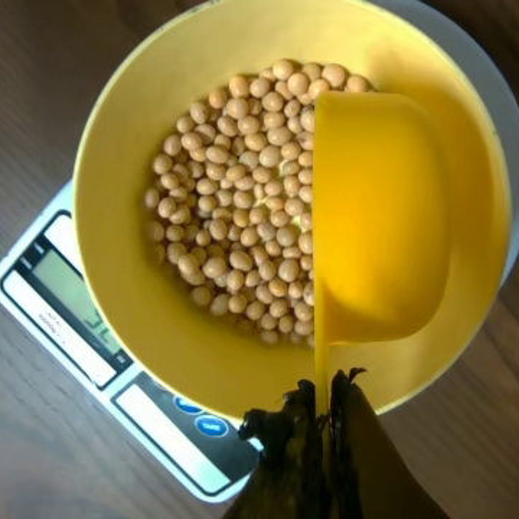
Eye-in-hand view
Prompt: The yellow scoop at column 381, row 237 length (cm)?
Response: approximately 5.3 centimeters

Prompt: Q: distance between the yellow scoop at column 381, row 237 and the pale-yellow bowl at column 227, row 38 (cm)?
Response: approximately 7.9 centimeters

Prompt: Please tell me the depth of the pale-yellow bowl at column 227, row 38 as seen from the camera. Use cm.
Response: approximately 13.1 centimeters

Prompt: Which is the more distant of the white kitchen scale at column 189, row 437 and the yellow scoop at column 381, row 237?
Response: the white kitchen scale

